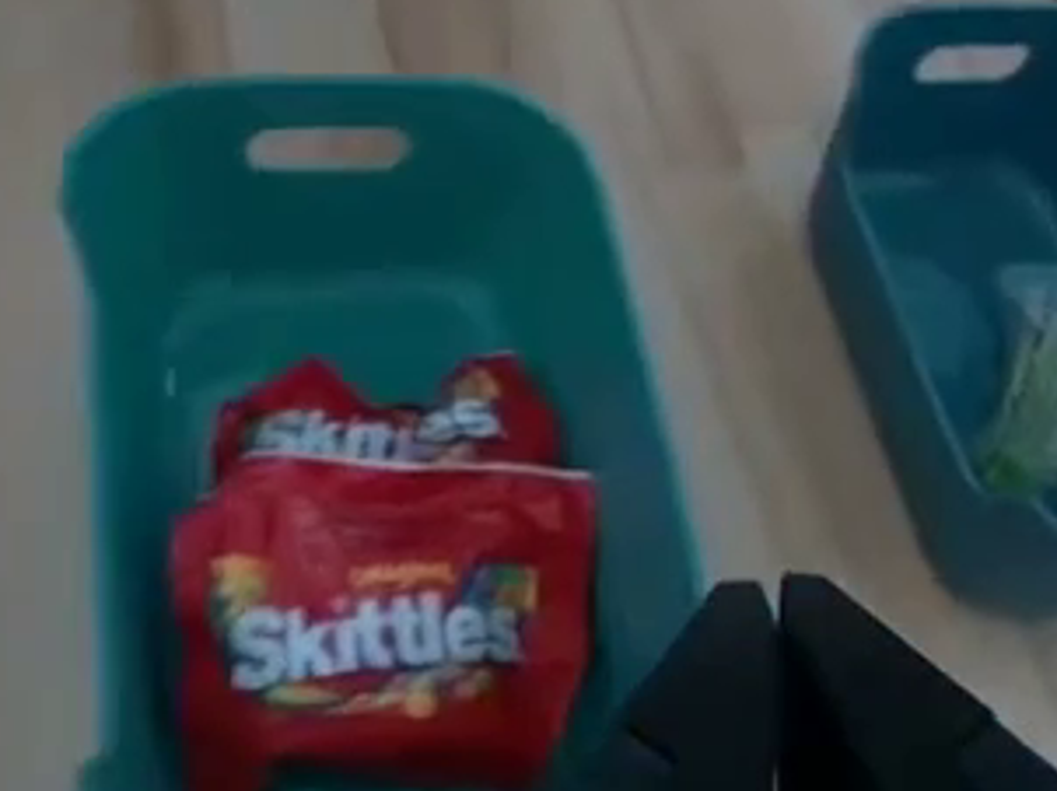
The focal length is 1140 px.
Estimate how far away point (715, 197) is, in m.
0.320
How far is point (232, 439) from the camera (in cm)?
23.7
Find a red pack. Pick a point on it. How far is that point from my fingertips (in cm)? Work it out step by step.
Where the fingertips would meet: pixel (746, 623), depth ≈ 10.9 cm
Red pack: pixel (379, 579), depth ≈ 21.7 cm
Ahead = object depth - fingertip depth = 21.7 - 10.9 = 10.8 cm
Right of the fingertips ≈ -5.9 cm
Down from the fingertips ≈ 1.0 cm
Total distance = √(ahead² + right² + down²) = √(10.8² + (-5.9)² + 1.0²) = 12.3 cm
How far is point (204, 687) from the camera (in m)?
0.208
